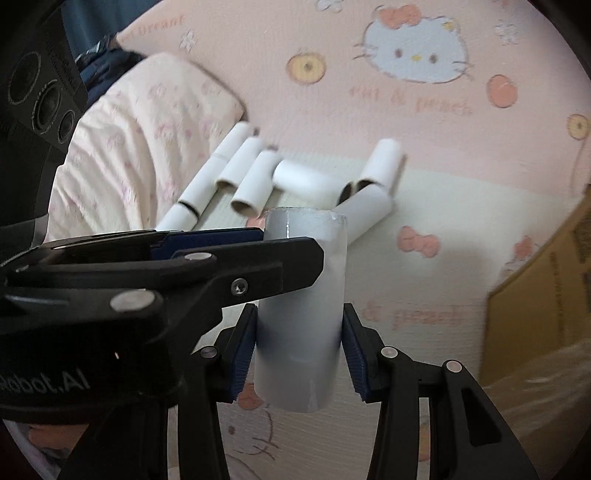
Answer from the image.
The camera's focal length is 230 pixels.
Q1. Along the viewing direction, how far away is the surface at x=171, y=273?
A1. Approx. 1.9 in

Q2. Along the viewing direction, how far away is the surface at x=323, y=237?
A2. Approx. 3.8 in

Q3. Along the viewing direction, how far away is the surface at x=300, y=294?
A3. Approx. 3.6 in

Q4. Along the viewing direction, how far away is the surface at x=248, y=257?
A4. Approx. 2.7 in

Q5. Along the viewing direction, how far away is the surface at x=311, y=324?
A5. Approx. 3.6 in

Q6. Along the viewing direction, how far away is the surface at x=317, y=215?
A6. Approx. 3.8 in

